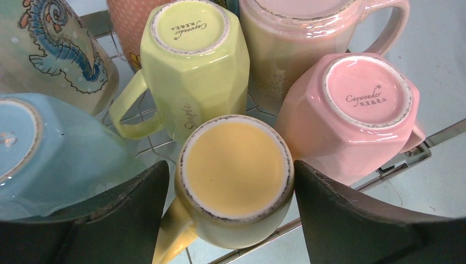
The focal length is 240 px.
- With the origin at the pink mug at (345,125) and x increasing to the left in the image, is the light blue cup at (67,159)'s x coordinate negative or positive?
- Positive.
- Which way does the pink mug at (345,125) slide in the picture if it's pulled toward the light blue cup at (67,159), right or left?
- Left.
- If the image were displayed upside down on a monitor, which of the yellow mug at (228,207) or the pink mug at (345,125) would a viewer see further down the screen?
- The pink mug.
